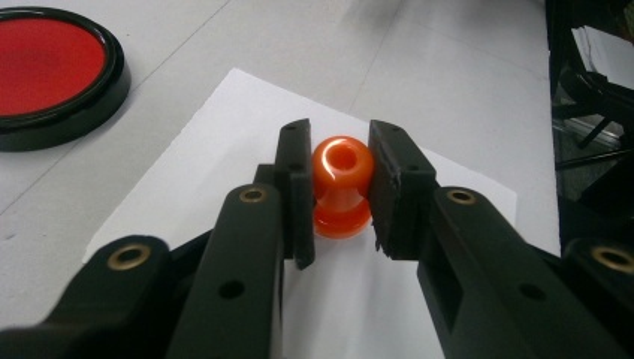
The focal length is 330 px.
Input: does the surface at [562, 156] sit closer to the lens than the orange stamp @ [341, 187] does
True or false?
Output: False
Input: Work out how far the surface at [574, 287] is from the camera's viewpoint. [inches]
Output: 2.3 inches
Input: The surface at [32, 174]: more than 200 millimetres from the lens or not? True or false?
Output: False
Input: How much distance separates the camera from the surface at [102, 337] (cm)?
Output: 4.0 centimetres
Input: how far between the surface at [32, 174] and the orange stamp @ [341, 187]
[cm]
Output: 11.2 centimetres
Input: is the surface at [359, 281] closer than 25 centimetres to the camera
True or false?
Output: True
